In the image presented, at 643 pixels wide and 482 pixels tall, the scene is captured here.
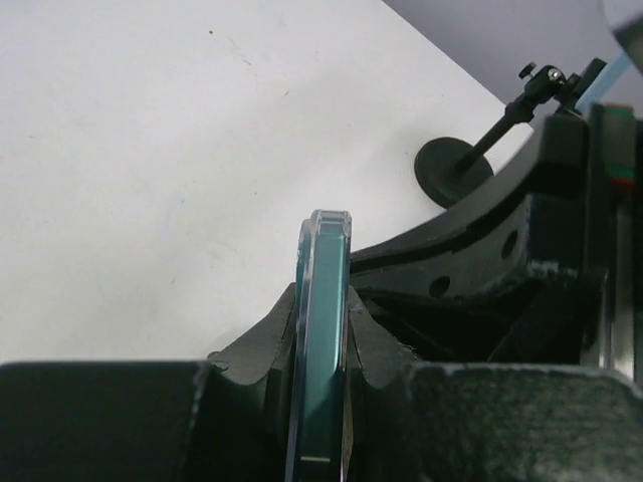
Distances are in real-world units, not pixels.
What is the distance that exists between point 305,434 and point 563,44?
68.6cm

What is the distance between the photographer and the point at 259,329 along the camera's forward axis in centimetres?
9.9

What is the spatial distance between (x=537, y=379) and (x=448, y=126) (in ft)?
1.753

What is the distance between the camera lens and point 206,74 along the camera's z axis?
1.504ft

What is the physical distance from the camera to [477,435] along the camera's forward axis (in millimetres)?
31

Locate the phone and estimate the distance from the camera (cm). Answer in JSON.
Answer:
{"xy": [324, 331], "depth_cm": 9.0}

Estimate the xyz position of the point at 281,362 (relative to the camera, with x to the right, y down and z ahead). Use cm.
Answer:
(-0.9, 2.3, 8.0)

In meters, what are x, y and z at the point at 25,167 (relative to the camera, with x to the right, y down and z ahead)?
(-0.283, -0.076, 0.370)

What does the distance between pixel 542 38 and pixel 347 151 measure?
0.375 metres

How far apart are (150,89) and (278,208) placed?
0.648ft

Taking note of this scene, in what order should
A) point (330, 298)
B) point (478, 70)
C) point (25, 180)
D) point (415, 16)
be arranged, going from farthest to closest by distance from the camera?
point (478, 70) → point (415, 16) → point (25, 180) → point (330, 298)

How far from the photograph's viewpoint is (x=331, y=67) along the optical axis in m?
0.508

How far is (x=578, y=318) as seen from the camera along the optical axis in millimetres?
88

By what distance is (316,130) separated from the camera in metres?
0.466

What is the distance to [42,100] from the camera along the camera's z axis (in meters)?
0.398

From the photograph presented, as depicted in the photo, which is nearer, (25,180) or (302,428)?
(302,428)

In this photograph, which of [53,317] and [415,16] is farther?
[415,16]

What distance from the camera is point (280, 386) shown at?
7.3 cm
